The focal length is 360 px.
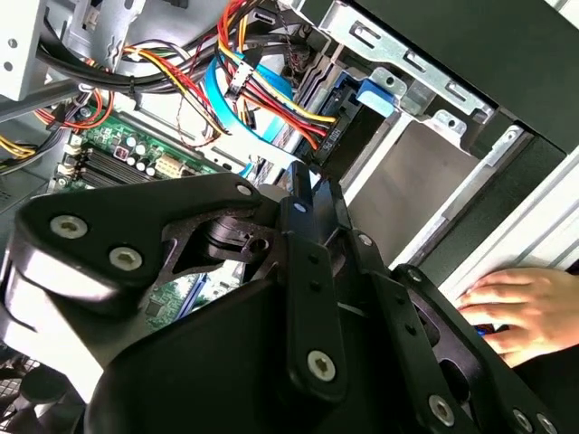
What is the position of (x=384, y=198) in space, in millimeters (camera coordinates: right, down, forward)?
(77, -13, 287)

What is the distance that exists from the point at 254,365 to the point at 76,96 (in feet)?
0.957

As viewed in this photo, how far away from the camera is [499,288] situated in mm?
386

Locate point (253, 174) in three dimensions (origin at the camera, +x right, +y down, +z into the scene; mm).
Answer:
(-25, -29, 256)

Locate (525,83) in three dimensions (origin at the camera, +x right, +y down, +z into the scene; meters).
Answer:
(0.095, -0.053, 0.143)

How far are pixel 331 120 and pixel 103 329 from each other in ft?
0.421

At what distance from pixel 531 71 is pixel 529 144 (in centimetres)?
3.1

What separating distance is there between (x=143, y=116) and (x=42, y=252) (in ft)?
0.916

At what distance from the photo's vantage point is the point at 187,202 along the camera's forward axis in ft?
0.302

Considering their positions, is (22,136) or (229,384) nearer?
(229,384)

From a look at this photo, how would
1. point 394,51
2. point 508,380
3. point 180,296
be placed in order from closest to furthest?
point 508,380 → point 394,51 → point 180,296

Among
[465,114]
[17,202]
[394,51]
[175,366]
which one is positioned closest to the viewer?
[175,366]

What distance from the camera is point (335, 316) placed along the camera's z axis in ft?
0.253

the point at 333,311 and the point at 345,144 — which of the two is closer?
the point at 333,311

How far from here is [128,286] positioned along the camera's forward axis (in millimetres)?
64

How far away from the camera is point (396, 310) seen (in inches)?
3.52

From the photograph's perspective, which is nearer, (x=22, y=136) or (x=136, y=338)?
(x=136, y=338)

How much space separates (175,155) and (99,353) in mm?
276

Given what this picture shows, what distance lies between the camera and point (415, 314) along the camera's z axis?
0.303ft

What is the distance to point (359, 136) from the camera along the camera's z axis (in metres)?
0.172

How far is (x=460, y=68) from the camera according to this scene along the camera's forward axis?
0.459 ft

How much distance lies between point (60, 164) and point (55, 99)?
7.8 cm

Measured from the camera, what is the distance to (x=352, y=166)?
180 millimetres
